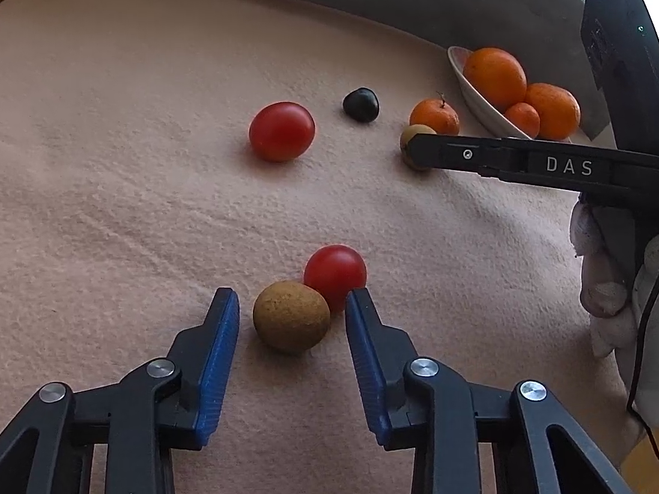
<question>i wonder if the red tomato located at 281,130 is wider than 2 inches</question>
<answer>no</answer>
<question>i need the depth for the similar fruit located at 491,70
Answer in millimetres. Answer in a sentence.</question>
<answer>The similar fruit located at 491,70 appears at a camera distance of 293 millimetres.</answer>
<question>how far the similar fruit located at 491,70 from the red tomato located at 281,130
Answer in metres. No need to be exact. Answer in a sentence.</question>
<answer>The segment joining the similar fruit located at 491,70 and the red tomato located at 281,130 has a length of 0.24 metres.</answer>
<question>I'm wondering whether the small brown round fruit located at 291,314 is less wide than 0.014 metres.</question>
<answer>no</answer>
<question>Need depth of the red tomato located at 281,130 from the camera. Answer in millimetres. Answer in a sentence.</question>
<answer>In camera coordinates, the red tomato located at 281,130 has a depth of 175 millimetres.</answer>
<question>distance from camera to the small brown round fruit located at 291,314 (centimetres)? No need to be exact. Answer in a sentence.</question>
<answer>The range from the camera to the small brown round fruit located at 291,314 is 11 centimetres.</answer>
